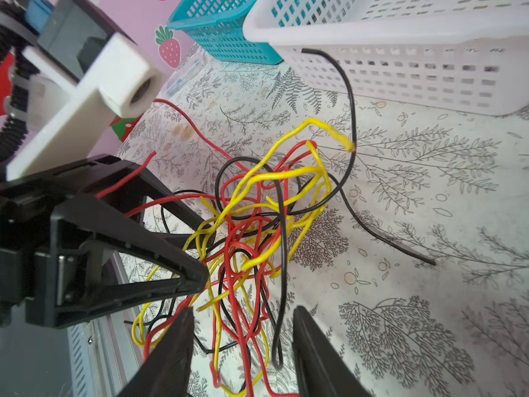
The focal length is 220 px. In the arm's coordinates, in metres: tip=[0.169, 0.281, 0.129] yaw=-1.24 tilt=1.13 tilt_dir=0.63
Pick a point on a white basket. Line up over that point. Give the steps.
White basket: at (470, 55)
Spot straight below the gripper: (318, 333)
Offset right in the image ≈ 0.136 m
Offset up in the image ≈ 0.124 m
Image right, in the arm's axes = (cos(yaw), sin(yaw)) = (cos(-1.24), sin(-1.24)) = (0.325, -0.946)
Image up, in the arm's axes = (-sin(yaw), cos(yaw)) = (0.946, 0.325)
Move = offset right * image right + offset up * image up = 0.136 * (0.325, -0.946) + 0.124 * (0.946, 0.325) = (0.162, -0.088) m
New position = tip + move = (0.169, 0.281) + (0.162, -0.088) = (0.331, 0.193) m
Length of the move = sqrt(0.162^2 + (-0.088)^2) = 0.184 m
Lined up to begin with (within 0.02 m)? 0.184 >= 0.02, so no
